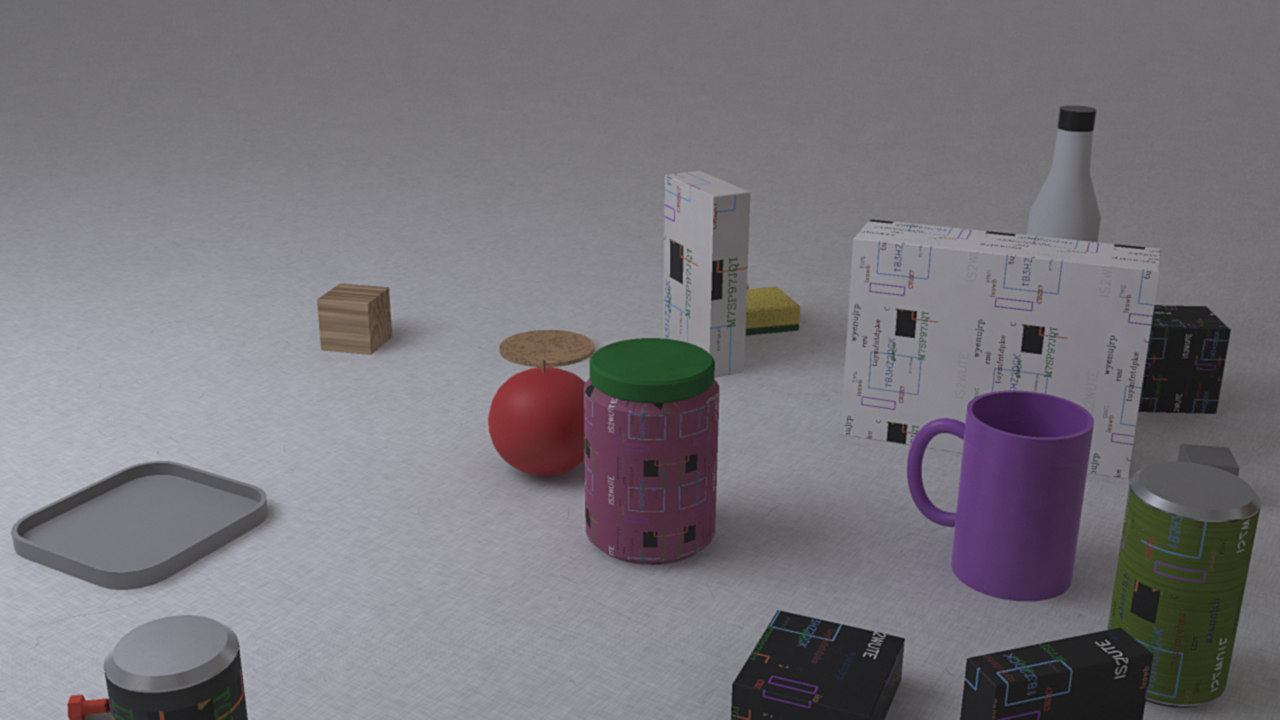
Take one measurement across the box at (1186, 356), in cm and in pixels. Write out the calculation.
Real span ≈ 9.0 cm
Opposite edges: (1178, 412), (1194, 306)
Span in pixels = √((1194 − 1178)² + (412 − 306)²) = 107 px
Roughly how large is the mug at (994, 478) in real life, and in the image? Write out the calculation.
Real span ≈ 12.9 cm
Opposite edges: (979, 591), (1007, 391)
Span in pixels = √((1007 − 979)² + (591 − 391)²) = 202 px
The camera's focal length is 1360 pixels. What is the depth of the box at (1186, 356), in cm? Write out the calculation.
Distance = focal length × real span ÷ span in pixels = 1360 × 9.0 ÷ 107 = 114.4 cm
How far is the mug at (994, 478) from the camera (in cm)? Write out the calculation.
Distance = focal length × real span ÷ span in pixels = 1360 × 12.9 ÷ 202 = 86.9 cm
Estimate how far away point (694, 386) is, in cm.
85.0
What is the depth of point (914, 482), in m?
0.892
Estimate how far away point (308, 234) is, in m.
1.609
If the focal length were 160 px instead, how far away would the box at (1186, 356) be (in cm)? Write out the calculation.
Distance = focal length × real span ÷ span in pixels = 160 × 9.0 ÷ 107 = 13.5 cm
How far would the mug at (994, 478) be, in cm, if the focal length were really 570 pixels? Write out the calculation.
Distance = focal length × real span ÷ span in pixels = 570 × 12.9 ÷ 202 = 36.4 cm
